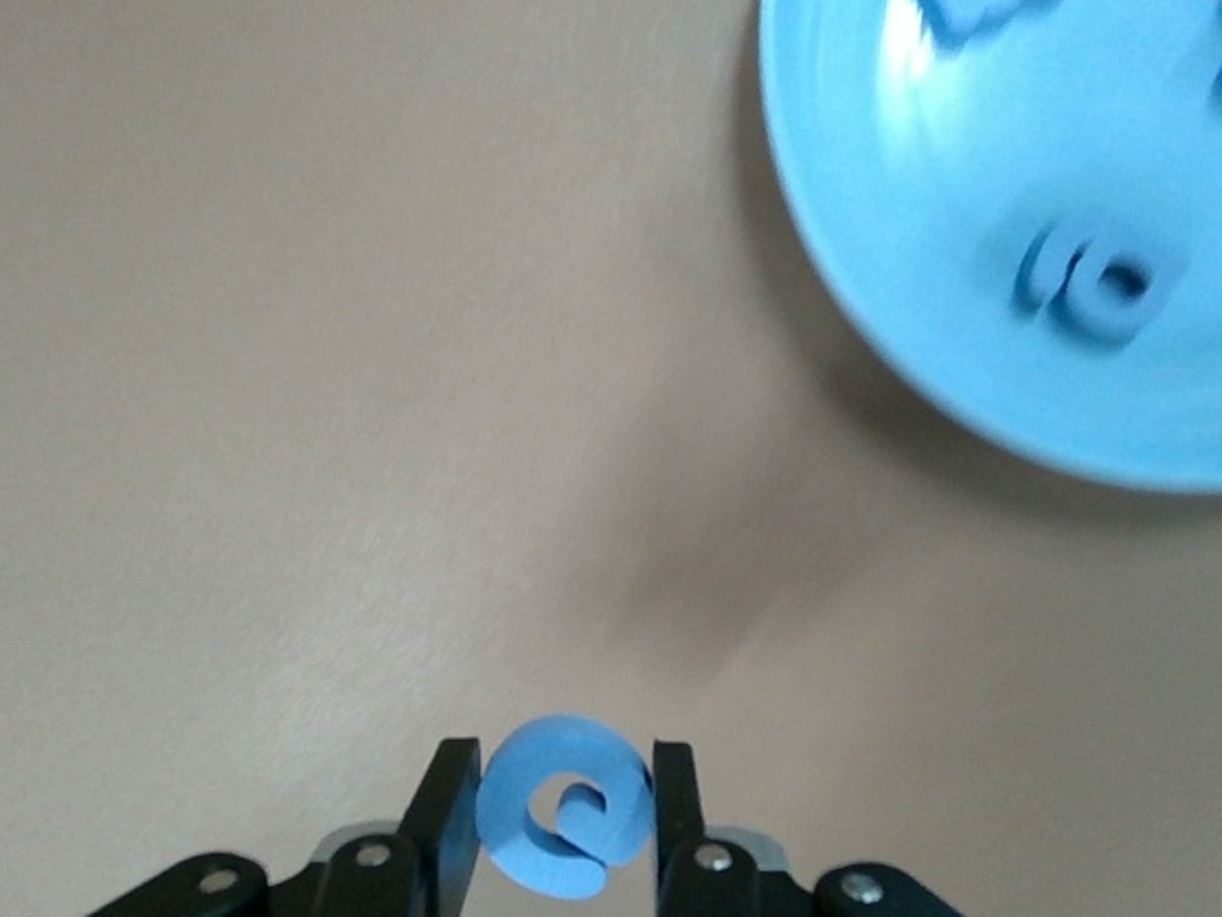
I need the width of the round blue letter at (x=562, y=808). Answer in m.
My estimate is 0.032 metres.
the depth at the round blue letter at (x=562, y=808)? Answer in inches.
5.9 inches from the camera.
